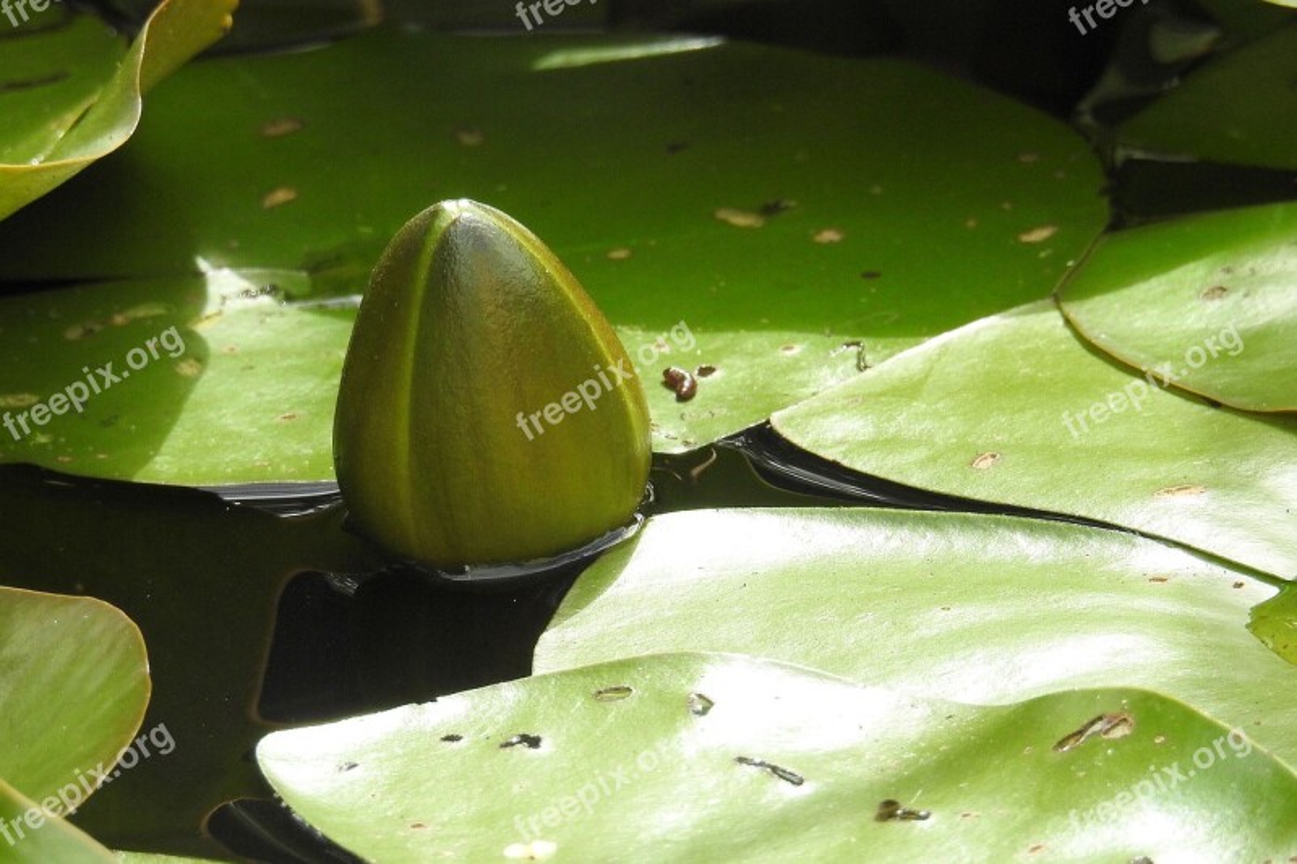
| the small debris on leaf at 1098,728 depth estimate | 273mm |
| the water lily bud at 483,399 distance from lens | 327mm |
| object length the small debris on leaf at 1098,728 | 10mm |
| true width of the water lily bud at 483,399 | 46mm |
